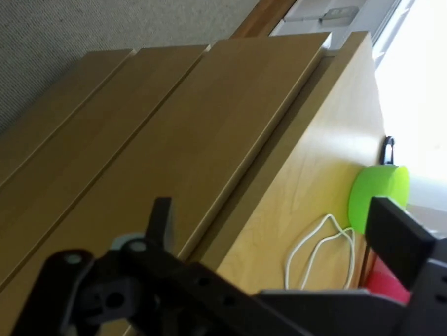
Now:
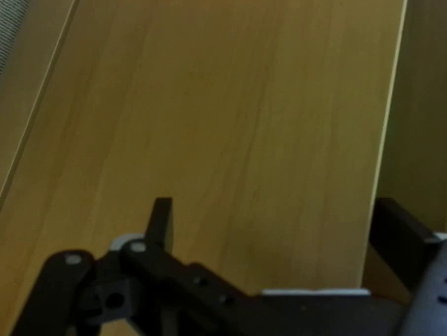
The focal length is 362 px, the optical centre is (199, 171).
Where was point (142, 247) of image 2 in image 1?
on the gripper
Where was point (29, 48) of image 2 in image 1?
[15, 141]
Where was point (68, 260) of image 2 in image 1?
on the gripper
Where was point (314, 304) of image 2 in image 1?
on the gripper
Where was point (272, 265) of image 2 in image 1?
out of view
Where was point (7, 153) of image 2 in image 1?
out of view
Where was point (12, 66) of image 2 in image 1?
out of view
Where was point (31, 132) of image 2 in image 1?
out of view
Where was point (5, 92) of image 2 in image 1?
out of view
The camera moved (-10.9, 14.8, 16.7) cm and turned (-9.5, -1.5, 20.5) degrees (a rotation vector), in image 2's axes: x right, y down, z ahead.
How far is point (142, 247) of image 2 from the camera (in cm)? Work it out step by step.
Same point in image 1: it moves with the camera, so can't triangulate
Depth by eye ~ 11.4 cm
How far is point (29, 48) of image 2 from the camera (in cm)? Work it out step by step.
Same point in image 1: (15, 141)
Lens distortion: small
Without the rotation = (15, 141) rotated by (9.5, 1.5, -20.5) degrees = (15, 147)
Disparity in y = 147 - 48 = 99 px
Pixels from centre = 147 - 171 = -24 px
Depth = (focal length * move down - pixels from centre * move ahead) / disparity = (362 * 14.8 - (-24) * 16.7) / 99 = (5357.6 - (-400.8)) / 99 = 5758.4 / 99 = 58.2 cm
